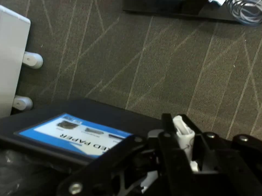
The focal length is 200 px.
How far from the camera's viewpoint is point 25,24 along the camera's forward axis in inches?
39.12

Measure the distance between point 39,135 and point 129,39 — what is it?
27.75 inches

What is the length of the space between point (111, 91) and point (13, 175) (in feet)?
2.123

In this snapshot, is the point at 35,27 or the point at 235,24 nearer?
the point at 235,24

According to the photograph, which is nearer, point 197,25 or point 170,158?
point 170,158

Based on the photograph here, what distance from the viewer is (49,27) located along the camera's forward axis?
103.3 cm

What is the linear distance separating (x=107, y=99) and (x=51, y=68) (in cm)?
33.2

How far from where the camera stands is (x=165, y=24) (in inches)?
37.86

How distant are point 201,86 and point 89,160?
75.2 centimetres

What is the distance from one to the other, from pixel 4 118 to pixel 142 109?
0.652m

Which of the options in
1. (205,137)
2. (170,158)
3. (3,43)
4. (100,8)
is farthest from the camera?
(100,8)

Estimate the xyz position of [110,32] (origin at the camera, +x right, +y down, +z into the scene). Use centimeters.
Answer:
(-10.0, -32.6, 99.6)

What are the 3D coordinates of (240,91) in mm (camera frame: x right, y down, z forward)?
(531, -30, 953)

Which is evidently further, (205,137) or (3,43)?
(3,43)

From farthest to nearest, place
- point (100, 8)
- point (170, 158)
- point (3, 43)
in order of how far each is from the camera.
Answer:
1. point (100, 8)
2. point (3, 43)
3. point (170, 158)

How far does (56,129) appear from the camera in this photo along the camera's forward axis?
1.528 feet

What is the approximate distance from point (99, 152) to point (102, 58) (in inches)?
26.97

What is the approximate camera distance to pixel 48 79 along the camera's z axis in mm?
1057

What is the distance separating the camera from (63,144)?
15.81 inches

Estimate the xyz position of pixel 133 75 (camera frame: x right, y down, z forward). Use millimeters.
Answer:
(12, -114, 999)

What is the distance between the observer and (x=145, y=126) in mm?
747

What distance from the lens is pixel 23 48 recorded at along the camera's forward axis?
1021 millimetres

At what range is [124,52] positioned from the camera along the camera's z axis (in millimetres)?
995
